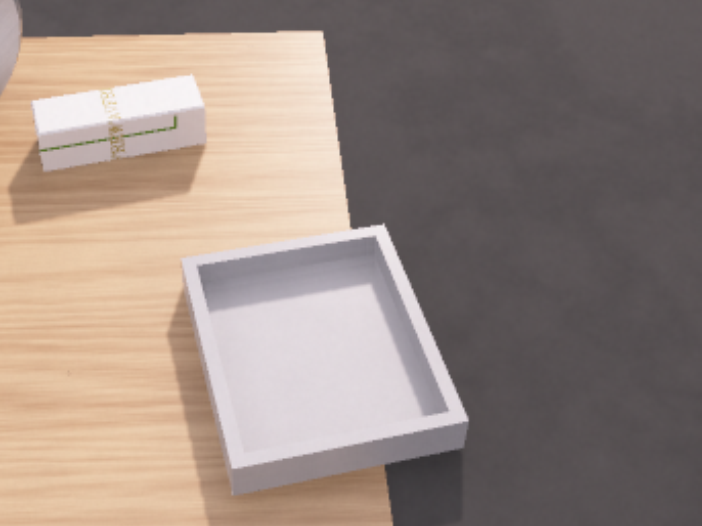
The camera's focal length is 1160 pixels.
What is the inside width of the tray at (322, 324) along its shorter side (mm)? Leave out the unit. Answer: 61
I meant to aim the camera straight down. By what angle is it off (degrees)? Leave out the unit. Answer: 43
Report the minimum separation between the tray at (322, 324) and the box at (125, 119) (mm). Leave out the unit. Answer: 69
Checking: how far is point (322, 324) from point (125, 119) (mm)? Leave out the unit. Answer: 112
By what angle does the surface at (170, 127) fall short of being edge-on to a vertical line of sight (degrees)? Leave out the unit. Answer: 0
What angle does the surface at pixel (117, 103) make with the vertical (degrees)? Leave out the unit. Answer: 90
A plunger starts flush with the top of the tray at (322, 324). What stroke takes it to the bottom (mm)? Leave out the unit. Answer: 9
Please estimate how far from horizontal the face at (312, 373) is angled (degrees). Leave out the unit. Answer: 0
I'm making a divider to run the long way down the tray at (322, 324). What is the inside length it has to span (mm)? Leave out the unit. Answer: 74
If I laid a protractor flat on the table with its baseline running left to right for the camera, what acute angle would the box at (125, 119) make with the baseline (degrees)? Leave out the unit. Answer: 18
